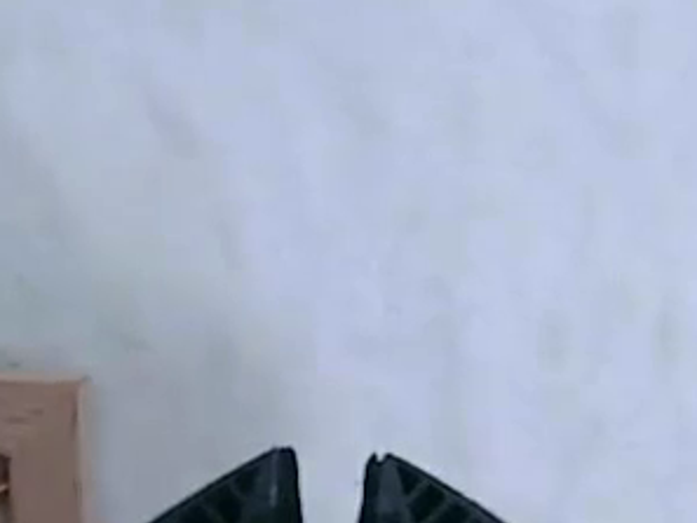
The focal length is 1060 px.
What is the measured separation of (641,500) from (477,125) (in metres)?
0.059

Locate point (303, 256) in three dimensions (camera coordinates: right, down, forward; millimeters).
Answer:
(-6, -1, 152)

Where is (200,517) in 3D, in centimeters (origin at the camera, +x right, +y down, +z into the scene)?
(-1.7, 2.9, 11.8)

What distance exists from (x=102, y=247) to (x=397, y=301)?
0.043 metres

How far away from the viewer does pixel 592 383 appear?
0.150 m

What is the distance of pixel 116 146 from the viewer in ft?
0.501

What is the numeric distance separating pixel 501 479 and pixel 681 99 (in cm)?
5.9

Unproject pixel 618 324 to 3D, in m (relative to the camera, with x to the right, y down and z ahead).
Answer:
(0.039, 0.009, 0.150)

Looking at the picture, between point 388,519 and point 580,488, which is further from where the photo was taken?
point 580,488

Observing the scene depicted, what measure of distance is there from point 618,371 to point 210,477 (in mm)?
61

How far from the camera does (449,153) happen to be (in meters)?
0.151

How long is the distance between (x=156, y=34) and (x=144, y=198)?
2.3 centimetres

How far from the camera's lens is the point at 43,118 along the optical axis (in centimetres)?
15.3

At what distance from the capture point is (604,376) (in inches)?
5.90

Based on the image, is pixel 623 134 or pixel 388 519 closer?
pixel 388 519

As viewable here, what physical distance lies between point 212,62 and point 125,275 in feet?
0.107

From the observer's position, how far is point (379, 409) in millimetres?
151

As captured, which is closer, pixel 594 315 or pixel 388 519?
pixel 388 519

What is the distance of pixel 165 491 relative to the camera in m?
0.153

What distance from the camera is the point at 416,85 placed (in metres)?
0.151

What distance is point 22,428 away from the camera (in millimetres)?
145
